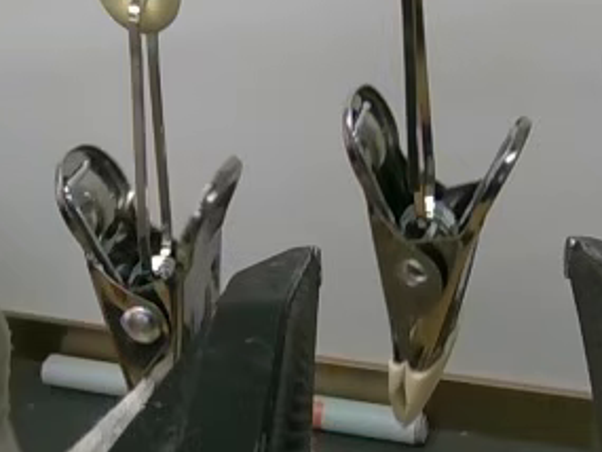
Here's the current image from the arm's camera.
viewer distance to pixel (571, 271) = 10.7 cm
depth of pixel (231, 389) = 7.2 cm
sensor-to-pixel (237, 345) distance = 7.7 cm
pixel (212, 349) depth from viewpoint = 7.7 cm
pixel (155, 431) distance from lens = 7.0 cm
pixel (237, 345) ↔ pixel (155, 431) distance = 1.1 cm
